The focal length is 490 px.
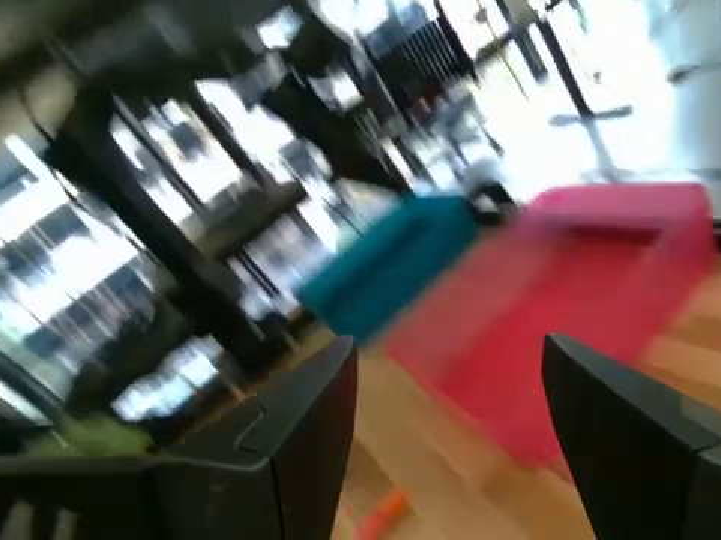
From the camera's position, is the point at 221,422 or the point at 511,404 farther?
the point at 511,404

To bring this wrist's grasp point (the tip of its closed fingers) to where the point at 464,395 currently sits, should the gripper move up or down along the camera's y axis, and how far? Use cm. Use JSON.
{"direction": "down", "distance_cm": 9.5}

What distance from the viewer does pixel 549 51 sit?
130.87 inches

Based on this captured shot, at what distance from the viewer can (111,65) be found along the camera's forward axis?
1.993ft

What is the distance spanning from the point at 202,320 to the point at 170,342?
381mm

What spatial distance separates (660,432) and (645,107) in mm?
3232

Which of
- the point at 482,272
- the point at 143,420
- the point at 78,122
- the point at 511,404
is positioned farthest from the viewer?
the point at 143,420

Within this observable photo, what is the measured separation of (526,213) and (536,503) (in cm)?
29.8

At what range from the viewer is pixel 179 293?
28.32 inches

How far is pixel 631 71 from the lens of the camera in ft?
10.551

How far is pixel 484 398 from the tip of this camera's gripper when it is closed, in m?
0.335

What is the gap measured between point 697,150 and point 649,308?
7.172 feet

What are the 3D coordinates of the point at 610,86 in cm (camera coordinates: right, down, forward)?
(174.4, -128.5, 323.6)

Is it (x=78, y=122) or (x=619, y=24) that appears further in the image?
(x=619, y=24)

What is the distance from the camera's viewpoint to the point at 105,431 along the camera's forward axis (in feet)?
2.008

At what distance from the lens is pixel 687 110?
2367mm

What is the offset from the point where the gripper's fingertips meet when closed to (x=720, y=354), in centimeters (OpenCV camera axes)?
(22.3, 3.9, 20.0)

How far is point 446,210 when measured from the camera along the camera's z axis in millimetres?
661

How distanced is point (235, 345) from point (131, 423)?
6.58 inches

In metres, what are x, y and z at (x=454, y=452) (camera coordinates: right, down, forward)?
(0.077, 0.148, 0.389)

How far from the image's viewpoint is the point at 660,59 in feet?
10.046

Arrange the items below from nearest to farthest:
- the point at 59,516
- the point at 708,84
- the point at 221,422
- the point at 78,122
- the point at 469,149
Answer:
the point at 59,516 < the point at 221,422 < the point at 78,122 < the point at 708,84 < the point at 469,149

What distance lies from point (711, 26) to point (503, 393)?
149.78 inches

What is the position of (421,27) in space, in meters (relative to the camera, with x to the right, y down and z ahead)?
(0.289, -1.138, 2.273)

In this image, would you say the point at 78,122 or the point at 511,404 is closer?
the point at 511,404

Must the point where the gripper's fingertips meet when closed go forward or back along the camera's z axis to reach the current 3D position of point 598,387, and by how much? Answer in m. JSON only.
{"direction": "back", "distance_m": 0.030}

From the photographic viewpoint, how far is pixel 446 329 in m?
0.489
